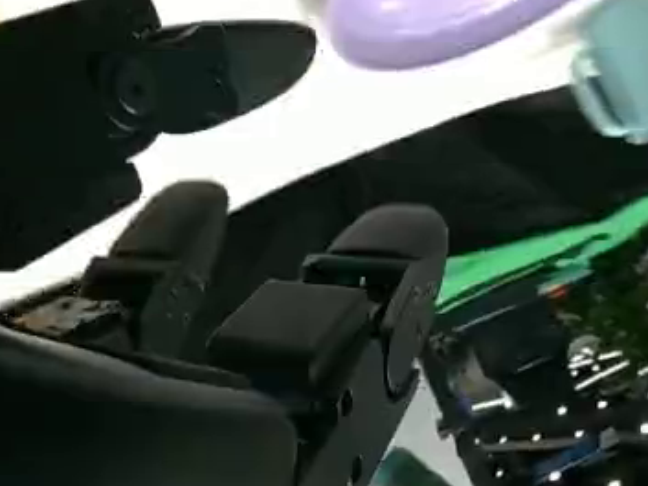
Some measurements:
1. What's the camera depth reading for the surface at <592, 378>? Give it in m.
4.67 metres
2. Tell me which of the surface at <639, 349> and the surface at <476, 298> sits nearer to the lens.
the surface at <476, 298>
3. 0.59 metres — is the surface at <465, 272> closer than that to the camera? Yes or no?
no
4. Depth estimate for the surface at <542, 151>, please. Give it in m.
1.03 metres
